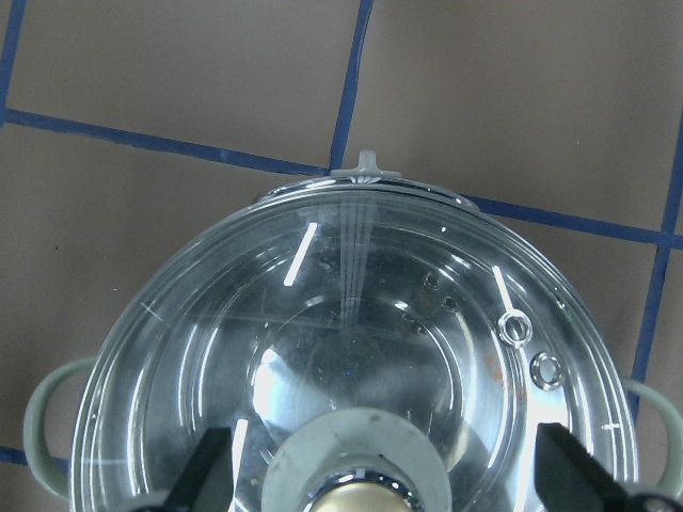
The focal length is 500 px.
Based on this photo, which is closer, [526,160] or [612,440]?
[612,440]

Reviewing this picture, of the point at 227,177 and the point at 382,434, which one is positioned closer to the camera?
the point at 382,434

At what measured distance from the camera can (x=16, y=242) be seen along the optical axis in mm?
348

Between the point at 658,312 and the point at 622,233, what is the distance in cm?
6.1

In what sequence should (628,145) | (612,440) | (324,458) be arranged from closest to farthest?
(324,458) → (612,440) → (628,145)

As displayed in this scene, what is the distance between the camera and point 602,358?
21.3 centimetres

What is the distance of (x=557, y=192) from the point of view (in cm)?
34.7

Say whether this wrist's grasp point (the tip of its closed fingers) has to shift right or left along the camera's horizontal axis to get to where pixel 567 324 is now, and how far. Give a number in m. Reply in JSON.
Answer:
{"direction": "right", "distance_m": 0.087}

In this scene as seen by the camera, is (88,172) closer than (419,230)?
No

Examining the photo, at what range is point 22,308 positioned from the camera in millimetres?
348

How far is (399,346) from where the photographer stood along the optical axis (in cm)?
26.4

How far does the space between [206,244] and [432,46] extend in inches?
8.96

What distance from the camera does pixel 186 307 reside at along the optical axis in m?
0.230

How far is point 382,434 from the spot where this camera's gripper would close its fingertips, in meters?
0.019

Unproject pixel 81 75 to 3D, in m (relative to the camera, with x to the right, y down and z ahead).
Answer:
(-0.184, -0.127, 0.347)

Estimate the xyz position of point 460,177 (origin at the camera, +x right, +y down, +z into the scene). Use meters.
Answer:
(0.082, -0.055, 0.347)

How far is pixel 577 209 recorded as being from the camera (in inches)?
13.65

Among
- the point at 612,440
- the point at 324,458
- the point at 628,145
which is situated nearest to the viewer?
the point at 324,458

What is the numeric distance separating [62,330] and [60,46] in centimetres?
20.0

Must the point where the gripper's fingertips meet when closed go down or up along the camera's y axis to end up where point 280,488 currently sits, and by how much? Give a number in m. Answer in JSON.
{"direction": "down", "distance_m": 0.024}

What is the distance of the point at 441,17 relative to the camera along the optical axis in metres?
0.347

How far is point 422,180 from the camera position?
0.347m

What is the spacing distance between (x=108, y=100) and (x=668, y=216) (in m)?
0.401

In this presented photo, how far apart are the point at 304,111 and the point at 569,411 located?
0.812 ft

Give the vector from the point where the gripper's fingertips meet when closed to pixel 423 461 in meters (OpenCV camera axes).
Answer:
(0.017, 0.017, 0.019)

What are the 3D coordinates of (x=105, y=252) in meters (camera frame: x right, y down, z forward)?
(-0.167, -0.003, 0.348)

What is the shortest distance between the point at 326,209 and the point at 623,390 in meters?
0.151
